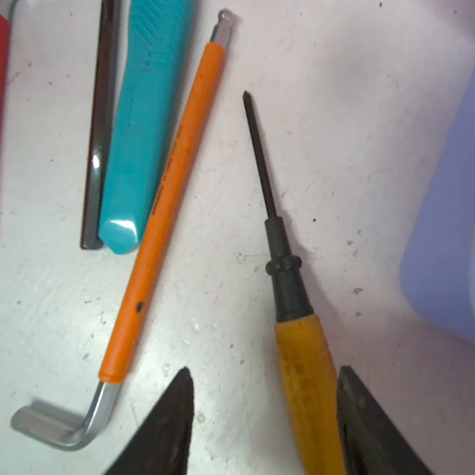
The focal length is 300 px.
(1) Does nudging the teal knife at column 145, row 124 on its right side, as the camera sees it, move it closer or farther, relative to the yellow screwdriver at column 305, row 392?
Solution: farther
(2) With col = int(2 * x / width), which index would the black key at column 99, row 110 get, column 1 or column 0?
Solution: column 0
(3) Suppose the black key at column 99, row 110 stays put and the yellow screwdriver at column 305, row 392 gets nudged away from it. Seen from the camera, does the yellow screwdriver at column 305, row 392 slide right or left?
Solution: right
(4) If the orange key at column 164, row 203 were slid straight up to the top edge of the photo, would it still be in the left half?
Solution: yes
